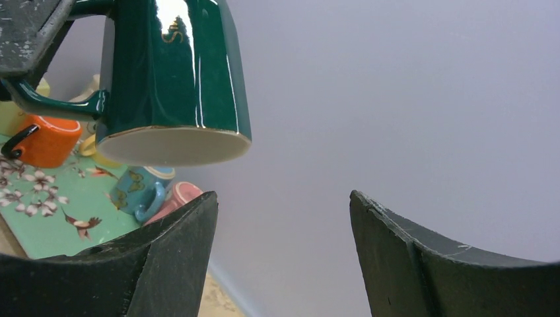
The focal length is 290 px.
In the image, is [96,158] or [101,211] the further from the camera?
[96,158]

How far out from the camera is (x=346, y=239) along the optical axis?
592mm

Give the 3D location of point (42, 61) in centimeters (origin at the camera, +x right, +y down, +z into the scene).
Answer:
(-11.0, -4.6, 12.8)

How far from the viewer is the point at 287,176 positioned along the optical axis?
626mm

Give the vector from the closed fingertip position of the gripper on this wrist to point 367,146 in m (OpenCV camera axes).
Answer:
(0.168, -0.058, 0.432)

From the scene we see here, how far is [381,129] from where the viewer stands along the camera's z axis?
572 mm

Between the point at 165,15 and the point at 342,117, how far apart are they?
1.587 ft

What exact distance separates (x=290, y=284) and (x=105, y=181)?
1.511 feet

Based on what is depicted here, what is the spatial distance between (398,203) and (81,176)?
0.644 m

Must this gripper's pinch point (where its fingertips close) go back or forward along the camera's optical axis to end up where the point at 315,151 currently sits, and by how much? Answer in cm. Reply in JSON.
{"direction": "forward", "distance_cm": 46.1}

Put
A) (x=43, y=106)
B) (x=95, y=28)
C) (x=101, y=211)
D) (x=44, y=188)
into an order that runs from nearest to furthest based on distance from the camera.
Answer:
(x=43, y=106), (x=44, y=188), (x=101, y=211), (x=95, y=28)

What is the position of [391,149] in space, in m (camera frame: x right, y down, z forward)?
(0.210, -0.026, 0.568)

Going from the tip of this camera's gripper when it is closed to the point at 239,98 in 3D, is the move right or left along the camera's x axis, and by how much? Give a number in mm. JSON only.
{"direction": "left", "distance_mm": 24}

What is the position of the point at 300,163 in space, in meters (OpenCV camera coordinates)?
(0.032, 0.002, 0.618)

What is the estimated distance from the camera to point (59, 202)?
19.73 inches

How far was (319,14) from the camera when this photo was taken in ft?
1.965

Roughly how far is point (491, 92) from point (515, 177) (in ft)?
0.525

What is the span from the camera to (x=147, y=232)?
9.1cm

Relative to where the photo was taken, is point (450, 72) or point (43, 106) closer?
point (43, 106)

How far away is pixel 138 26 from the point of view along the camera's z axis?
142mm

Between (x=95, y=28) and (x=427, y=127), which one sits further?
(x=95, y=28)

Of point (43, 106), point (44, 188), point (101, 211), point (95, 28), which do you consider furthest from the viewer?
point (95, 28)

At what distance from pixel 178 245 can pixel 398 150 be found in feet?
1.768

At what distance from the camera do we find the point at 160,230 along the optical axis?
91 mm

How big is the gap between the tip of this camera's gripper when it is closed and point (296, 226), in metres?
0.487

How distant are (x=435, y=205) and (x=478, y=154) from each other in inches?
4.77

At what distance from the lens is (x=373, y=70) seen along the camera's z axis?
57.4 centimetres
